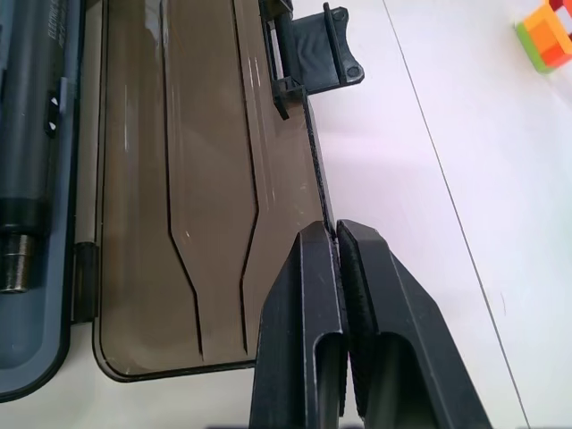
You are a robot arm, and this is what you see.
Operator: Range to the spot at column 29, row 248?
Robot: 12.4 cm
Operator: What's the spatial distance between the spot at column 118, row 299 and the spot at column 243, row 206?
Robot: 5.8 cm
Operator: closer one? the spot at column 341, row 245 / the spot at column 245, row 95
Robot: the spot at column 341, row 245
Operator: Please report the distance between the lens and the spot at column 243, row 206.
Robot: 12.4 cm
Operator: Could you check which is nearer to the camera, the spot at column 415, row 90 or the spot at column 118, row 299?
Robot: the spot at column 118, row 299
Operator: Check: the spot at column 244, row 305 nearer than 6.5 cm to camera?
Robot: no
